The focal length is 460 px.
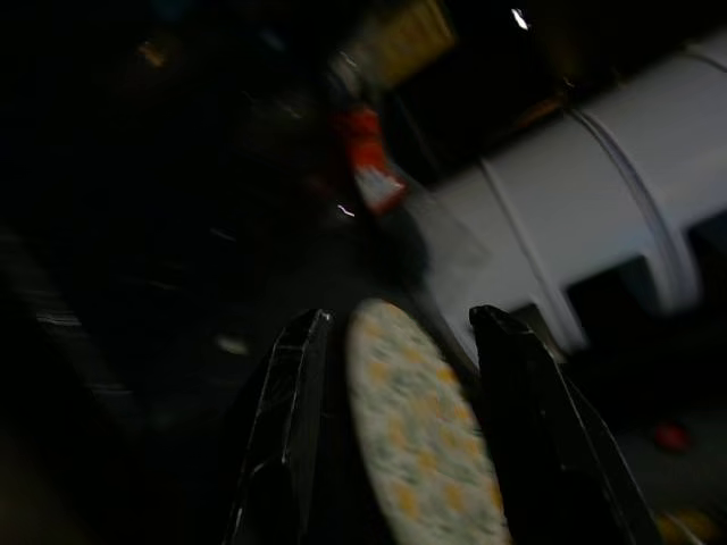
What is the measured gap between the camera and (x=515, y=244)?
1.460ft

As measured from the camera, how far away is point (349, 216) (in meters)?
0.38

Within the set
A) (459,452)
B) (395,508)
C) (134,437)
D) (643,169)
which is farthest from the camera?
(643,169)

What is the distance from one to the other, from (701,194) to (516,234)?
0.16 metres

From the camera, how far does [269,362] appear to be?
0.272 ft

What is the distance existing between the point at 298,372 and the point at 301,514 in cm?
2.2

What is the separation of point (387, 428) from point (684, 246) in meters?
0.35

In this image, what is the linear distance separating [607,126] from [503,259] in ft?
0.51

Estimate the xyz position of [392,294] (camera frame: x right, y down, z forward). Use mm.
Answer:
(21, 22, 369)

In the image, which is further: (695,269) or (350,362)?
(695,269)

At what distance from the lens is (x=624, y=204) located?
41.3 centimetres

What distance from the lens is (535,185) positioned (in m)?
0.45

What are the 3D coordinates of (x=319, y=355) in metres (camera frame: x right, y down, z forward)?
(-0.010, 0.019, 0.097)

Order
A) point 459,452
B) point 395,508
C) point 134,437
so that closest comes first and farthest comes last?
point 134,437 → point 395,508 → point 459,452

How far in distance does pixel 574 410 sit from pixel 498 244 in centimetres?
39.4

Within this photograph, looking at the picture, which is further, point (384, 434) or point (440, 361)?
point (440, 361)

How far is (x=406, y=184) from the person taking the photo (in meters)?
0.42

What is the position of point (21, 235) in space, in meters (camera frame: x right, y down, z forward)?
(-0.093, -0.008, 0.124)

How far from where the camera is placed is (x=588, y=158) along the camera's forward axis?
430mm

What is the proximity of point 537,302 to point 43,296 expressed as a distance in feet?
1.36

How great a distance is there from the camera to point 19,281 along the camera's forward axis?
0.12 m

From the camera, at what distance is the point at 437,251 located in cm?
41.7

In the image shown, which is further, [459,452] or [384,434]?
[459,452]
